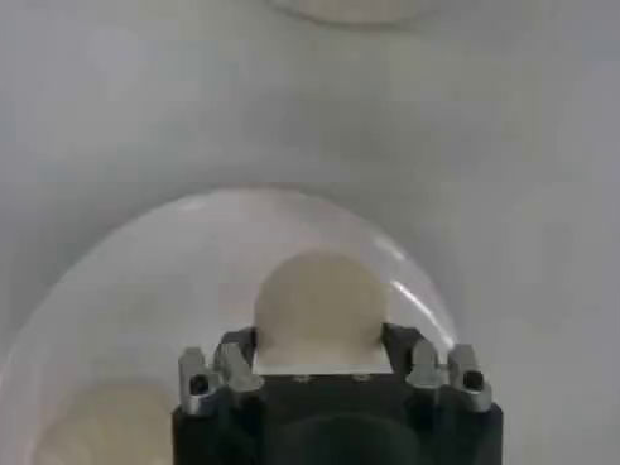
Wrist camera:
Operator: distance from camera to pixel (x=456, y=200)? Round it. Say it as you would aloud.
Robot: Thirty-five centimetres.
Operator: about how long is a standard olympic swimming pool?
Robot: about 50 meters
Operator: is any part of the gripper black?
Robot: yes, much of the gripper is black.
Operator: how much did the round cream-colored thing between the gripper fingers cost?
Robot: can't tell from the photo
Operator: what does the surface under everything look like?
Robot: it's a plain, pale grayish-white surface.
